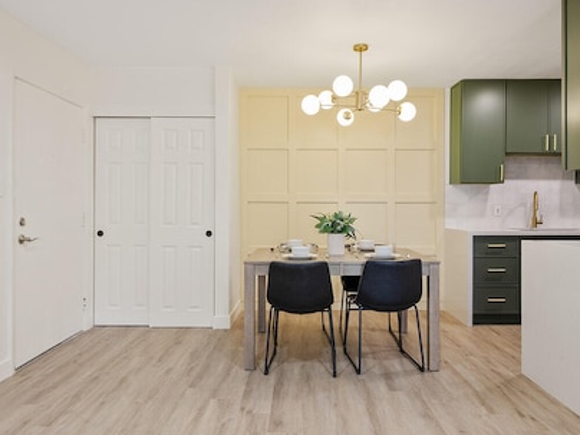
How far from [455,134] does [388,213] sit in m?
1.13

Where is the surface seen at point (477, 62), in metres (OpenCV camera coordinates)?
(1.72, -1.43, 3.91)

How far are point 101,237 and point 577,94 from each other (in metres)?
4.04

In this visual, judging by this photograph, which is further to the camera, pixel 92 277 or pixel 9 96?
pixel 92 277

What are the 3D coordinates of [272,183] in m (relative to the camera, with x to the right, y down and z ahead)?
(-0.20, -0.39, 4.88)

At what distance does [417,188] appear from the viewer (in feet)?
15.9

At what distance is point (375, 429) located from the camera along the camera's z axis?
2.26 meters

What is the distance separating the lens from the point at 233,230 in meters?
4.42

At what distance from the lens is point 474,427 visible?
7.51ft

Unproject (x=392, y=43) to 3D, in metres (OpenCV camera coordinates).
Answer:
(0.83, -1.40, 3.44)

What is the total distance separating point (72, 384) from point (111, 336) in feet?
3.52

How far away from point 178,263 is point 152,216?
52 centimetres

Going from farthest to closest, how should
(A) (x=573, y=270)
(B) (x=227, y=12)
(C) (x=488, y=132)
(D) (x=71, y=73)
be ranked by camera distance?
(C) (x=488, y=132), (D) (x=71, y=73), (B) (x=227, y=12), (A) (x=573, y=270)

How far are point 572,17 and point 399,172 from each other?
2.45 meters

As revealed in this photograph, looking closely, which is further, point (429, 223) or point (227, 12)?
point (429, 223)

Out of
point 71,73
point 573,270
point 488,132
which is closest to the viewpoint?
point 573,270

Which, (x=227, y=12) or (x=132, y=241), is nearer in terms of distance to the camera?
(x=227, y=12)

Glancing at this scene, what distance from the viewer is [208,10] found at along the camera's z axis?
287cm

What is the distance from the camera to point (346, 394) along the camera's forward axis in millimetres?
2714

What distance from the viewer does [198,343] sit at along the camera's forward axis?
12.2 feet

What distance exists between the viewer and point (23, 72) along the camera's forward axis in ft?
10.4

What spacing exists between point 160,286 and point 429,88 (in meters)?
3.60

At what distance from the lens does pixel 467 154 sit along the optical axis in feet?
15.0
